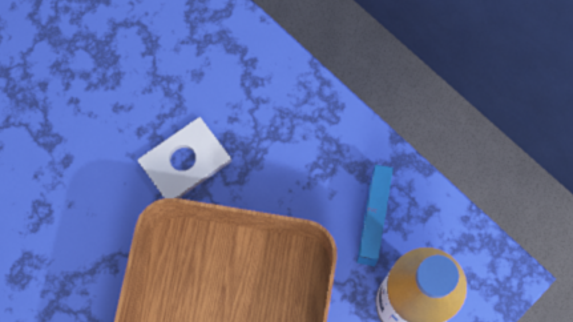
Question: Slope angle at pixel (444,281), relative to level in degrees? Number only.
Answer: 0

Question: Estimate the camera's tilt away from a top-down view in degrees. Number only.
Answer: 16

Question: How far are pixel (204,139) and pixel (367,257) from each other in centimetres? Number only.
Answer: 19.8

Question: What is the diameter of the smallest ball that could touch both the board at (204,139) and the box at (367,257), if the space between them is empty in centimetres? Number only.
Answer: 13.6

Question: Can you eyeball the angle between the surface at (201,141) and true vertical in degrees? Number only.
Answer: 90

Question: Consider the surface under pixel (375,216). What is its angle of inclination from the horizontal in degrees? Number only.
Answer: 0

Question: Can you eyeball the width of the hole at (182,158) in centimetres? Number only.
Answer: 2.7

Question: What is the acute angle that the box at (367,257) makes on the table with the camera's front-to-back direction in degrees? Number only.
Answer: 14

